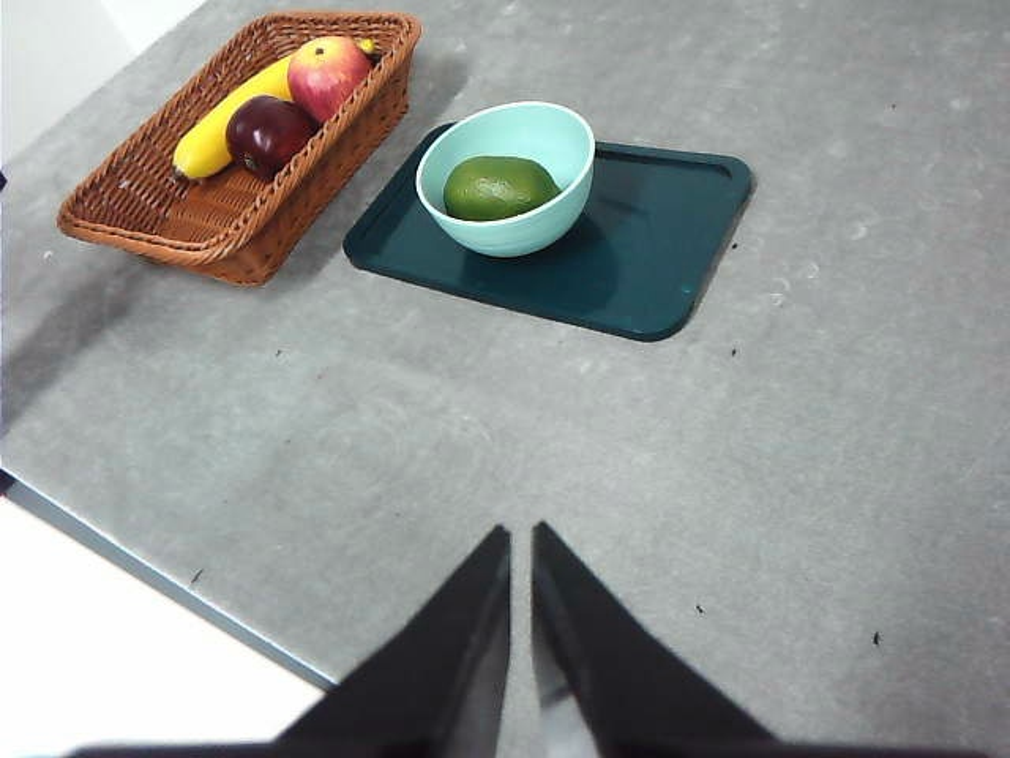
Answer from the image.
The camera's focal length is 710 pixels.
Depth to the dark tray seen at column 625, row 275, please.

About 458 mm.

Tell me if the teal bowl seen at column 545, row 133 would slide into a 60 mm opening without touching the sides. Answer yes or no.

No.

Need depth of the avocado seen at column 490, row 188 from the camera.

About 463 mm.

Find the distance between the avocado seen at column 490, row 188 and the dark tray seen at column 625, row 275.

About 105 mm.

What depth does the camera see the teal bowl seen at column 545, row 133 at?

About 499 mm.

